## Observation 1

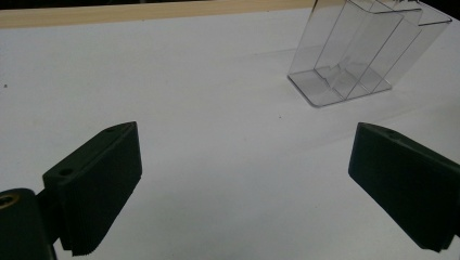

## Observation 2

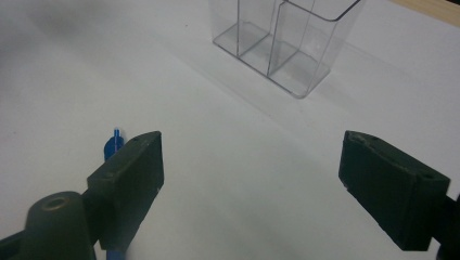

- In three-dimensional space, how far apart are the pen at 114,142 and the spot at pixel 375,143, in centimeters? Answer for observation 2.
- 18.8 centimetres
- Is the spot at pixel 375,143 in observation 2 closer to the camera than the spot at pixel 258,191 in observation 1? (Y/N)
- Y
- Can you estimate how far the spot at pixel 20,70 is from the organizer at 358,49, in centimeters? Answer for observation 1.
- 32.5 centimetres
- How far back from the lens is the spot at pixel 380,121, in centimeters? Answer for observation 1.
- 25.0 centimetres
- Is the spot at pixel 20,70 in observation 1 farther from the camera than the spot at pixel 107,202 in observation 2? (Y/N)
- Y
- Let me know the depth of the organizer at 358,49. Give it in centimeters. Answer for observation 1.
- 20.8 centimetres
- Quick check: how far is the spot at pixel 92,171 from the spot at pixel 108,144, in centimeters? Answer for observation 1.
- 1.2 centimetres
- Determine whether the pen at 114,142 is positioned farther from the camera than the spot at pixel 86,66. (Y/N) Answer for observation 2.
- N
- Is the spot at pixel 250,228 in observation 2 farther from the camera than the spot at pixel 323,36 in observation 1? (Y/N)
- N
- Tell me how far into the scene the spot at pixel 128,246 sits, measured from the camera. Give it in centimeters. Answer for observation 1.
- 14.8 centimetres
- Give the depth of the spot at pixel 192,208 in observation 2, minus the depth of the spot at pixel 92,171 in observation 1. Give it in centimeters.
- 11.1 centimetres
